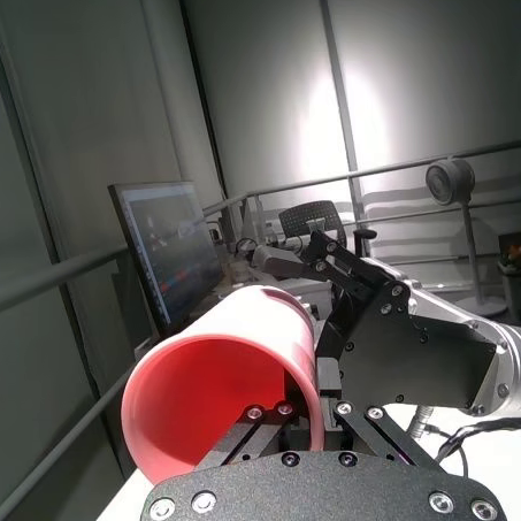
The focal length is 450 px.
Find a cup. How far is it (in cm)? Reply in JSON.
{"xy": [222, 372], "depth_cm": 21.2}
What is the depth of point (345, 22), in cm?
293.6
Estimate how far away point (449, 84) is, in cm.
287.9
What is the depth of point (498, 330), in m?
0.27
